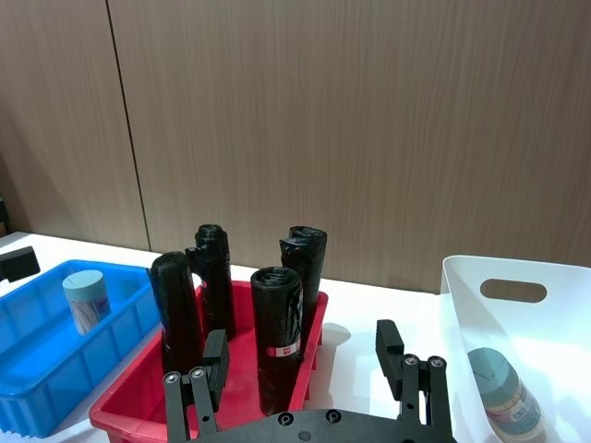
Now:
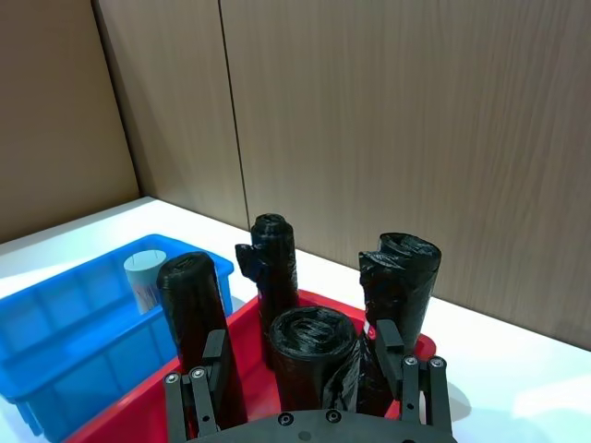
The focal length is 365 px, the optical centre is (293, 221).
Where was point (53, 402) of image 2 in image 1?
[45, 398]
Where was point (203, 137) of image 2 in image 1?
[96, 169]
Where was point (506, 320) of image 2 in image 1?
[360, 283]
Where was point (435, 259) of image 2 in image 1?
[324, 238]
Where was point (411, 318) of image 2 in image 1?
[313, 277]
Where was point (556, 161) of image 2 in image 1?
[376, 178]
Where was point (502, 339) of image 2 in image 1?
[360, 294]
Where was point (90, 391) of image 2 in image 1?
[70, 388]
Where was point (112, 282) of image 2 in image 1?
[36, 309]
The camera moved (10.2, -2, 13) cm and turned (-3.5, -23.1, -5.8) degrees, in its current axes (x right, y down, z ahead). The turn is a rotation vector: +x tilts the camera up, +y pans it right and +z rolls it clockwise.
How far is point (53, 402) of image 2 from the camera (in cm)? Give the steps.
In image 1: (45, 398)
Lens distortion: small
With the camera's turn undone = (45, 398) rotated by (3.5, 23.1, 5.8) degrees = (213, 331)
Disparity in x = 213 − 53 = 160 px
Pixels from centre = 213 − 293 = -80 px
Depth = (focal length × move right − pixels from centre × move ahead) / disparity = (365 × 10.2 − (-80) × 13) / 160 = (3723 − (-1040)) / 160 = 4763 / 160 = 29.8 cm
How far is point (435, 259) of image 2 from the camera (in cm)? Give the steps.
In image 1: (324, 238)
Lens distortion: small
With the camera's turn undone = (324, 238) rotated by (3.5, 23.1, 5.8) degrees = (485, 228)
Disparity in x = 485 − 435 = 50 px
Pixels from centre = 485 − 293 = 192 px
Depth = (focal length × move right − pixels from centre × move ahead) / disparity = (365 × 10.2 − 192 × 13) / 50 = (3723 − 2496) / 50 = 1227 / 50 = 24.5 cm
